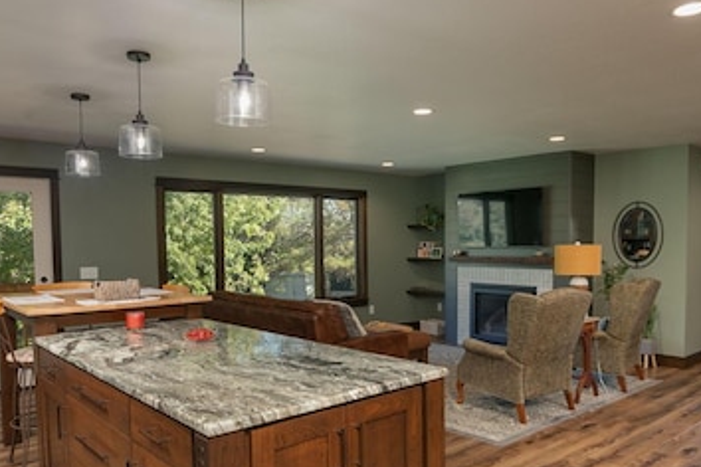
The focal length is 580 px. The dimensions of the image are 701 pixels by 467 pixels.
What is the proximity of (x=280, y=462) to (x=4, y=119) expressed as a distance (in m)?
4.22

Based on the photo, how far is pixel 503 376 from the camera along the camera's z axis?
4.34 metres

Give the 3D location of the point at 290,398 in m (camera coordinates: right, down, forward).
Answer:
(-0.18, 0.51, 1.74)

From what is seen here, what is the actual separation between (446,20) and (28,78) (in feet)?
8.14

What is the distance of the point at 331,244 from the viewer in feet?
26.9

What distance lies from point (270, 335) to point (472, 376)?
218 cm

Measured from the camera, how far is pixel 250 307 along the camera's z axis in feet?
14.5

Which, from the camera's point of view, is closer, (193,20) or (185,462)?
(185,462)

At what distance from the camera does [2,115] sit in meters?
4.53

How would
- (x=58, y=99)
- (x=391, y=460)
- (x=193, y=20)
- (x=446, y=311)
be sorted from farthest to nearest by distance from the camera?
1. (x=446, y=311)
2. (x=58, y=99)
3. (x=193, y=20)
4. (x=391, y=460)

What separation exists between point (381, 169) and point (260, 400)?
21.9 feet

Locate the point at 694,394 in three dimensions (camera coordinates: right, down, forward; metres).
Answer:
(3.03, 1.44, 5.06)

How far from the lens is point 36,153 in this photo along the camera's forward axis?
5.65m

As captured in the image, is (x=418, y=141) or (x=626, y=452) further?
(x=418, y=141)

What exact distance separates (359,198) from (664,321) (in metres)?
4.15

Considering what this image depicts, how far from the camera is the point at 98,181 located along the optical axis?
19.8ft

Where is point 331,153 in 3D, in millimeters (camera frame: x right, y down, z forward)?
(-210, -870, 6631)

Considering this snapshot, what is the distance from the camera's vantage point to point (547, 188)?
6781 millimetres

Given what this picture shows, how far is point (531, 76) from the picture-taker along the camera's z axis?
11.9 feet

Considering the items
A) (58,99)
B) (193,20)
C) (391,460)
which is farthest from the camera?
(58,99)

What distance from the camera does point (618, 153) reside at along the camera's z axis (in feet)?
22.0

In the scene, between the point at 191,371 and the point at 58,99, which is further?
the point at 58,99

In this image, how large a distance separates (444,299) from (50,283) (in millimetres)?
5303
